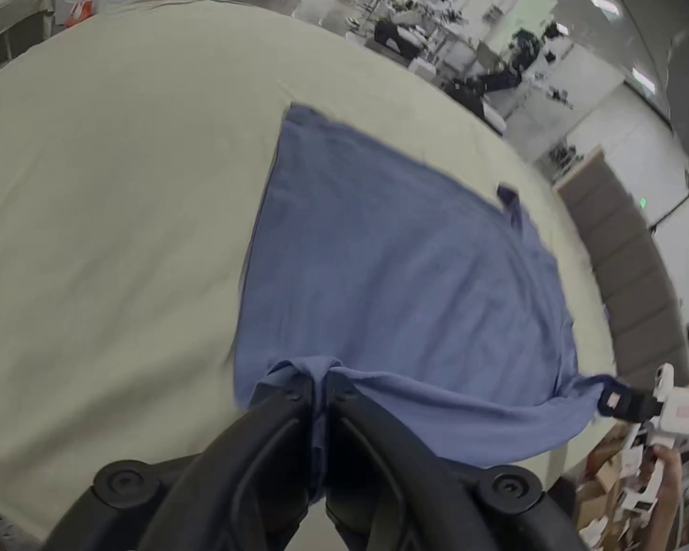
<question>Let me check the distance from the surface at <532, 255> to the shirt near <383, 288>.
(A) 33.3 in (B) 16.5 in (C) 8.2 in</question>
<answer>(B)</answer>
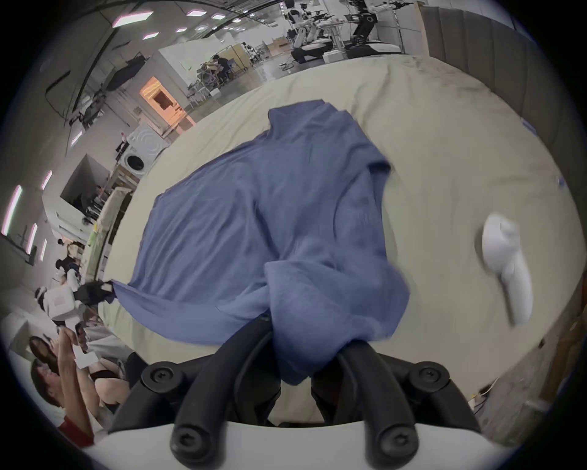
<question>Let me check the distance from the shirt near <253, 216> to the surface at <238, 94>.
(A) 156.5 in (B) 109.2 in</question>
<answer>(A)</answer>
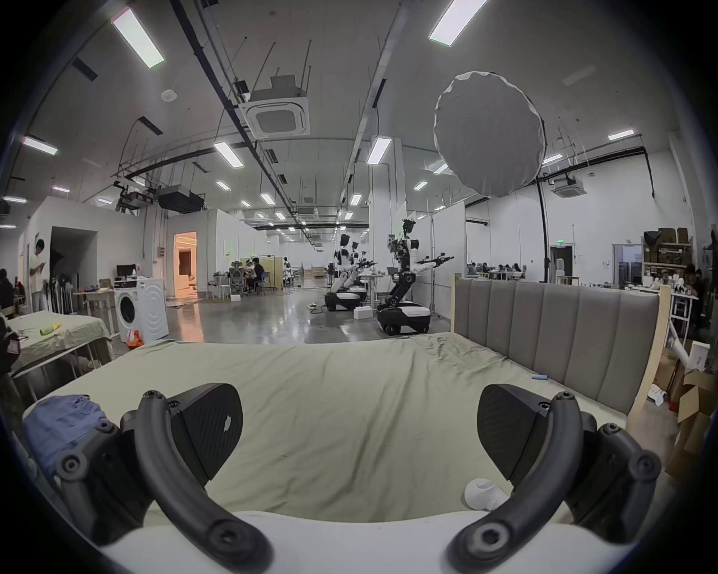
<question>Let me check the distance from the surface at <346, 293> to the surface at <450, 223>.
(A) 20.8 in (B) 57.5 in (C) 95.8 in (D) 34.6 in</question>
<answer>(C)</answer>
